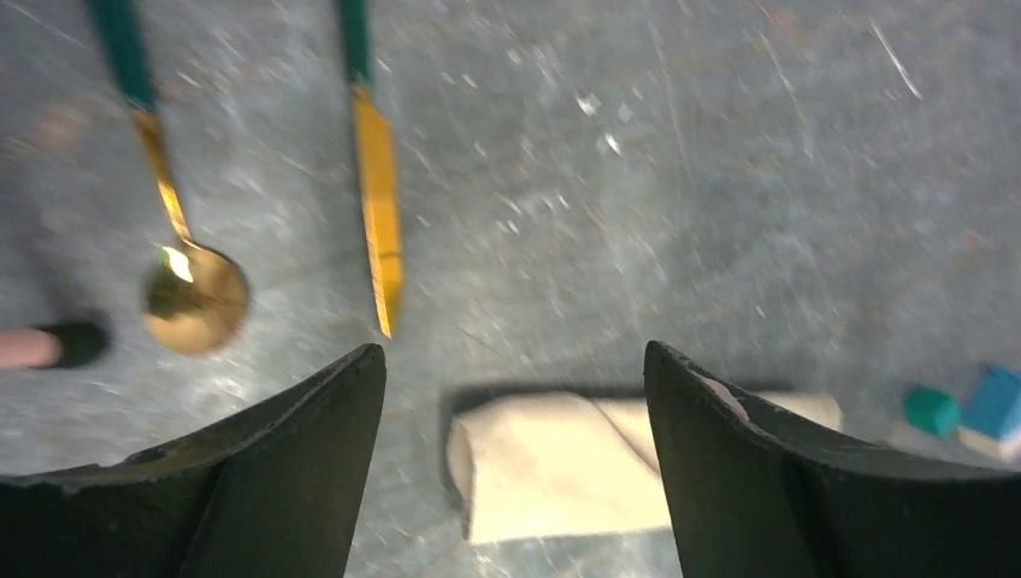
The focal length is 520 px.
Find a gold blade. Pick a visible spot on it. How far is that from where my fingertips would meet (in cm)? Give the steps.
Where the fingertips would meet: at (512, 355), depth: about 14.9 cm
Gold blade: at (373, 145), depth: about 24.1 cm
Forward = object depth - fingertip depth = 24.1 - 14.9 = 9.2 cm
Right of the fingertips: about -6.5 cm
Down from the fingertips: about -8.6 cm
Distance = sqrt(forward^2 + right^2 + down^2) = sqrt(9.2^2 + (-6.5)^2 + (-8.6)^2) = 14.2 cm
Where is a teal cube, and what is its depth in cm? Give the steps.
Pixel: (930, 406)
Edge pixels: (922, 429), (939, 390)
Size in the image = sqrt((939 - 922)^2 + (429 - 390)^2) = 43 px
True size: about 3.4 cm
Depth = focal length * true size / size in the image = 520 * 3.4 / 43 = 41.1 cm
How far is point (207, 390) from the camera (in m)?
0.240
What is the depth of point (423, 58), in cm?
24.2
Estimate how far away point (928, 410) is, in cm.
40.7
